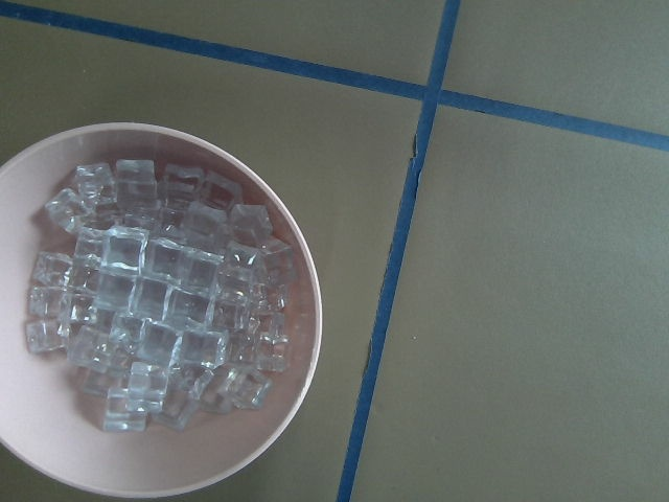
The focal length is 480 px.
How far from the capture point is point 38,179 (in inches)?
10.57

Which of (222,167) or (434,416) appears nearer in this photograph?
(222,167)

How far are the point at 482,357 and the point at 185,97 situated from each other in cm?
28.1

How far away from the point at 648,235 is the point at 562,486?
0.648 ft

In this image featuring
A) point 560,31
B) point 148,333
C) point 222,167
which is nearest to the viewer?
point 222,167

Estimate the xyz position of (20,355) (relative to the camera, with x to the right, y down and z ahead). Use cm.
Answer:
(-19.4, 6.5, 29.6)

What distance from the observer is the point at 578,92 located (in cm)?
33.3

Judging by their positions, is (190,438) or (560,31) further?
(560,31)

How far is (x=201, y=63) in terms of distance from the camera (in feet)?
1.092

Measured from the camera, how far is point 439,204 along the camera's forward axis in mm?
342

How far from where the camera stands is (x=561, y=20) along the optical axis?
0.328 meters

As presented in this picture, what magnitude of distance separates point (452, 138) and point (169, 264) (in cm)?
20.6

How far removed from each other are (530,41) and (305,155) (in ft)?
0.564

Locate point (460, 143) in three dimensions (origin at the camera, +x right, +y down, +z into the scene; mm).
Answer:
(87, -74, 338)

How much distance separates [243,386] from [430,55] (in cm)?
25.3

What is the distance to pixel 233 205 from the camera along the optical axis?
29.6 cm

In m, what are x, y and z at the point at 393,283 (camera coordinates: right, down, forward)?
(0.042, 0.025, 0.349)

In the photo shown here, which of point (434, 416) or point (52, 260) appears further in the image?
point (434, 416)

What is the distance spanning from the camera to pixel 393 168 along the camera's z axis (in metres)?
0.340

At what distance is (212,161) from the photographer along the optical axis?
10.64 inches

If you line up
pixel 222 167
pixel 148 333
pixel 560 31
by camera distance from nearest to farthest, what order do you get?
pixel 222 167
pixel 148 333
pixel 560 31

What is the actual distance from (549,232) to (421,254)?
0.092 m

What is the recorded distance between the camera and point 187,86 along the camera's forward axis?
33.5 centimetres
